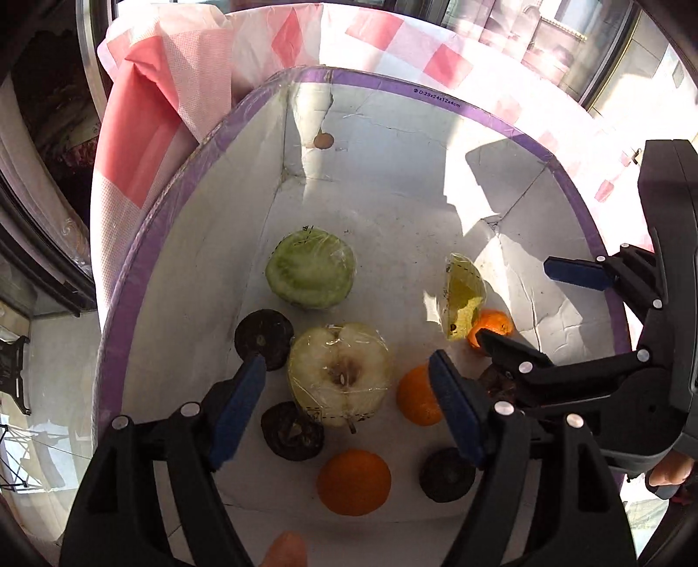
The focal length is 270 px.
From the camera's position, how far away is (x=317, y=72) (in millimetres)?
156

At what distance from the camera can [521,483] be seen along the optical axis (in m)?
0.041

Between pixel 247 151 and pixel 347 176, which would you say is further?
pixel 347 176

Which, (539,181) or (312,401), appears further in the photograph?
(539,181)

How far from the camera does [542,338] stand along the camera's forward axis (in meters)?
0.187

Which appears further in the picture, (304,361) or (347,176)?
(347,176)

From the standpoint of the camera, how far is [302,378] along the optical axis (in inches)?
6.03

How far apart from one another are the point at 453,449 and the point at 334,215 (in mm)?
217

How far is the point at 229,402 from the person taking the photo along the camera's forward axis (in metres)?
0.077

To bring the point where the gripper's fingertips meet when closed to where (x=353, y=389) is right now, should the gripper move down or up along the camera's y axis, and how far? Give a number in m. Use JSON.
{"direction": "down", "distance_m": 0.028}

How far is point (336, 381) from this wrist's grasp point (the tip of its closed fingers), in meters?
0.035

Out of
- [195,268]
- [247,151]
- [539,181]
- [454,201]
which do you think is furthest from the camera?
[454,201]

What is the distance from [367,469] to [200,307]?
0.425 ft

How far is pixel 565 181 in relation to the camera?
166mm

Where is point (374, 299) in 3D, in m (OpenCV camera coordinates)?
(0.021, 0.010, 0.212)

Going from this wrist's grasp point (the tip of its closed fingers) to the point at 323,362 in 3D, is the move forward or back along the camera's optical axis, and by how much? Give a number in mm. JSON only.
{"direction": "forward", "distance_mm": 28}

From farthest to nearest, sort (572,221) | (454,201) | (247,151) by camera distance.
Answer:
1. (454,201)
2. (572,221)
3. (247,151)

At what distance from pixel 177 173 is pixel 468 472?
0.244 metres

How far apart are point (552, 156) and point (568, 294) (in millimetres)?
126

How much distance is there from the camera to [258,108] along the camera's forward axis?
130mm

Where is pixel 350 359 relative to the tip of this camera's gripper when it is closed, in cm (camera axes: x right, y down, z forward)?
(0.2, 1.0, 3.2)

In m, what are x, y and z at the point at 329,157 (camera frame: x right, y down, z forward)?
(-0.018, -0.123, 0.235)

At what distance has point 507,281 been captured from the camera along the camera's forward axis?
0.246m

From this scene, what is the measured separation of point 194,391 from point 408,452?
150mm

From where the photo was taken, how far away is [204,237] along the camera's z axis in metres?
0.122

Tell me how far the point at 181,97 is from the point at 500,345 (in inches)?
8.01

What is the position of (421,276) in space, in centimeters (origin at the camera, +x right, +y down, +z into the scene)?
(6.3, -0.9, 22.8)
